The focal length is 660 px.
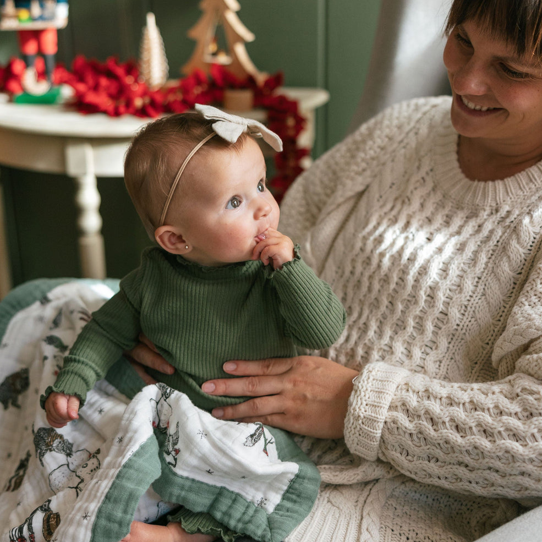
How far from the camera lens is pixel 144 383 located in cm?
102

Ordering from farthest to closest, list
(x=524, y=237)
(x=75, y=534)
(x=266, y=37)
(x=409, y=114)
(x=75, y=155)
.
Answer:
(x=266, y=37) → (x=75, y=155) → (x=409, y=114) → (x=524, y=237) → (x=75, y=534)

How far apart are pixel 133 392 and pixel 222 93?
906mm

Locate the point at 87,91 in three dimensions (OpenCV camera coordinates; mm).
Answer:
(-461, -451, 1656)

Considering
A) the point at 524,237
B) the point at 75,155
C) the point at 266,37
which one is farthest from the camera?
the point at 266,37

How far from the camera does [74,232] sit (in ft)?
7.66

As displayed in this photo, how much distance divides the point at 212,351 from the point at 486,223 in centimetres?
47

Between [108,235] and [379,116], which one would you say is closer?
[379,116]

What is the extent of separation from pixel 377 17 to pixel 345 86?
0.22m

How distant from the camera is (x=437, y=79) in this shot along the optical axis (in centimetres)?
144

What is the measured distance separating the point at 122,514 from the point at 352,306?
49 cm

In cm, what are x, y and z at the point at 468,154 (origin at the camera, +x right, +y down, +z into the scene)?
(33, -19, 111)

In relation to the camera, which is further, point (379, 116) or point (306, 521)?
point (379, 116)

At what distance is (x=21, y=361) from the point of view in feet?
3.84

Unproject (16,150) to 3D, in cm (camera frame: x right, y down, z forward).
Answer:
(-64, -30, 165)

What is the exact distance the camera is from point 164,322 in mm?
969

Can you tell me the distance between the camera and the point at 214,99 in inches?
65.2

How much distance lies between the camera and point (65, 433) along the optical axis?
38.4 inches

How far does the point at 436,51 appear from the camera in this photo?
4.63ft

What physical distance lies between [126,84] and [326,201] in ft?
2.26

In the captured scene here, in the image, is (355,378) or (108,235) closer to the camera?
(355,378)

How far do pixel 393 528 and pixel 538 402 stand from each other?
10.5 inches

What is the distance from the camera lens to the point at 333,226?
1202 millimetres
